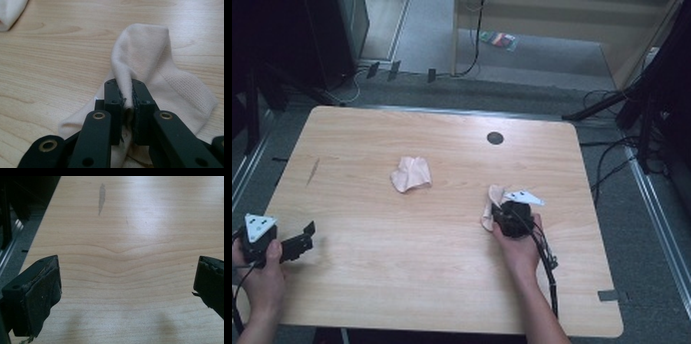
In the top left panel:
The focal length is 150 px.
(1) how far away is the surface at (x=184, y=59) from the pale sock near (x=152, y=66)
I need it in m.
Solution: Around 0.05 m.
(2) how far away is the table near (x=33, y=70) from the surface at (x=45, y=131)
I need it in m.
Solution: Around 0.07 m.
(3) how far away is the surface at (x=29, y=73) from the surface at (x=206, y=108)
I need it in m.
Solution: Around 0.15 m.
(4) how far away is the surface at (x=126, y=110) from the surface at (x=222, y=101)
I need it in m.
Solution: Around 0.07 m.
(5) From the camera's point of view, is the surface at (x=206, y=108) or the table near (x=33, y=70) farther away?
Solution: The table near (x=33, y=70).
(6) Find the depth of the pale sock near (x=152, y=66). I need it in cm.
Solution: Around 10 cm.
